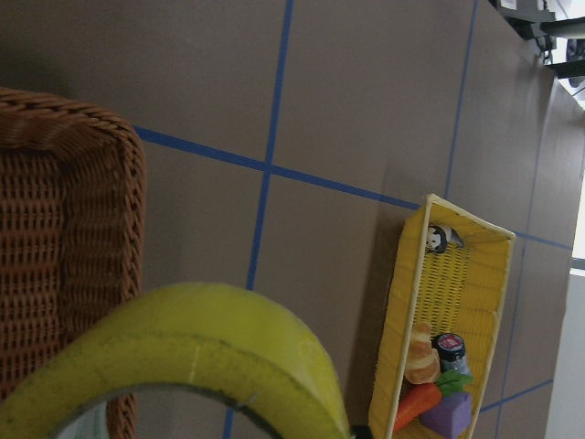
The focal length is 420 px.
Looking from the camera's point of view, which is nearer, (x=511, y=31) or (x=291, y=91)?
(x=291, y=91)

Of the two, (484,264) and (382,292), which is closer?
(382,292)

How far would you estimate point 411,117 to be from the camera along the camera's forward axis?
1.870 ft

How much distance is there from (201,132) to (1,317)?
0.216m

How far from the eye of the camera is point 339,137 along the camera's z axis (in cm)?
49.5

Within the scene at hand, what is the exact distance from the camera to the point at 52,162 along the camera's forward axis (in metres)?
0.316

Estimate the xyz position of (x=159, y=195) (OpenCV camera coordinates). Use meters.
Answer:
(-0.117, -0.023, 0.373)

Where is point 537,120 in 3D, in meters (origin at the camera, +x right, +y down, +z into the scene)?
(0.461, -0.190, 0.795)

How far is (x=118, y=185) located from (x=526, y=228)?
0.775 metres

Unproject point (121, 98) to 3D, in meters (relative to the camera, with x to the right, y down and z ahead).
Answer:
(-0.139, -0.100, 0.345)

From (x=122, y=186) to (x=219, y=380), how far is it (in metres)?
0.224

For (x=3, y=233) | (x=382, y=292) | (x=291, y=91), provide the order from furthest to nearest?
(x=382, y=292) → (x=291, y=91) → (x=3, y=233)

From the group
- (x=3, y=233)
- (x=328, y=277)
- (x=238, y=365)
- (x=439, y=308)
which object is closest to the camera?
(x=238, y=365)

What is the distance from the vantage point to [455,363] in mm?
644

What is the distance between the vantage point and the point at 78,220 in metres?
0.325

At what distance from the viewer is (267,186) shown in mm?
441

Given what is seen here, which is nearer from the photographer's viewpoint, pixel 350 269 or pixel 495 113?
pixel 350 269

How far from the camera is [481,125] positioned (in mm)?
678

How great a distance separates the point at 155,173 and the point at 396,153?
0.323m

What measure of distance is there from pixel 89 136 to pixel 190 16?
0.511 feet

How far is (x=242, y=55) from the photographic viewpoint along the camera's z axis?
1.336ft

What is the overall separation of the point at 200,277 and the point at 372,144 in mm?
271

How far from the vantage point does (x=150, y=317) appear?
12.8 centimetres
